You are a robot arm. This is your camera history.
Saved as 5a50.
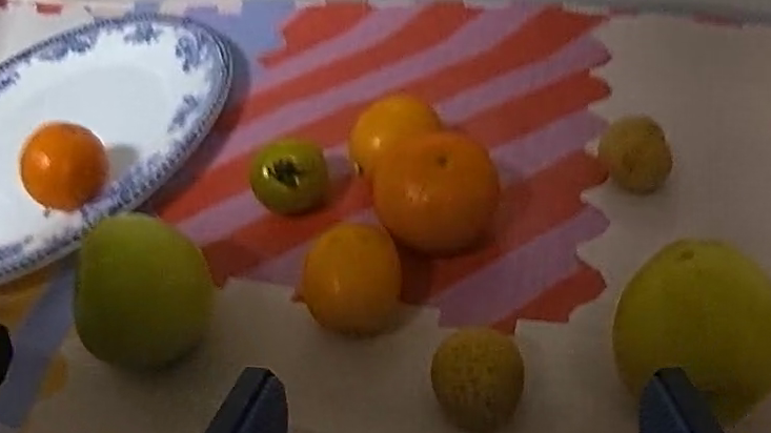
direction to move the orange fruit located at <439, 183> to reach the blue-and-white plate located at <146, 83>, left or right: left
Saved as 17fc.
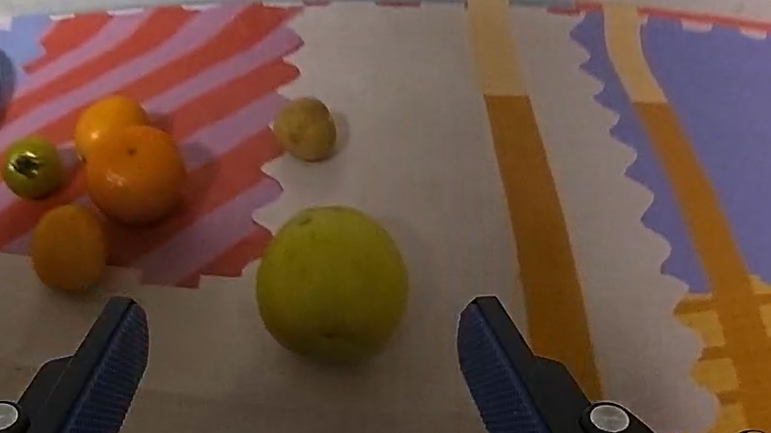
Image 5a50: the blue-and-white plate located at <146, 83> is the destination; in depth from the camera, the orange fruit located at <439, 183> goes farther
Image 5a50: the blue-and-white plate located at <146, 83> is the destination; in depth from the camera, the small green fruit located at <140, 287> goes farther
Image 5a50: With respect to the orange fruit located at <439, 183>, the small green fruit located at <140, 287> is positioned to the left in the frame.
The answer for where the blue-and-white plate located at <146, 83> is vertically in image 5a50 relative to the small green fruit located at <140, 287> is up.
